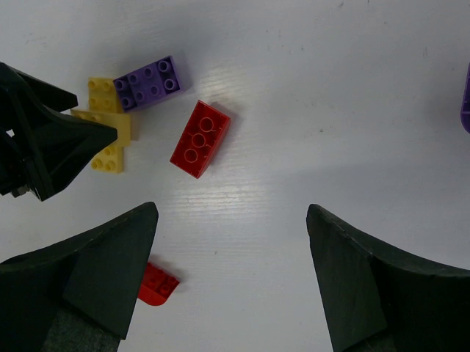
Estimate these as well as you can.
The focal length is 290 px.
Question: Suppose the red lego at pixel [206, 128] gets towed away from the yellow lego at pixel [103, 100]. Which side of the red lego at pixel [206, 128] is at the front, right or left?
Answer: Right.

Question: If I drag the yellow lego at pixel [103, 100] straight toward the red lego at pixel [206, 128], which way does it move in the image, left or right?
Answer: Right.

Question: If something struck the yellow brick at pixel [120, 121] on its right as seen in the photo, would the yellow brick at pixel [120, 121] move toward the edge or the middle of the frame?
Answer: The edge.

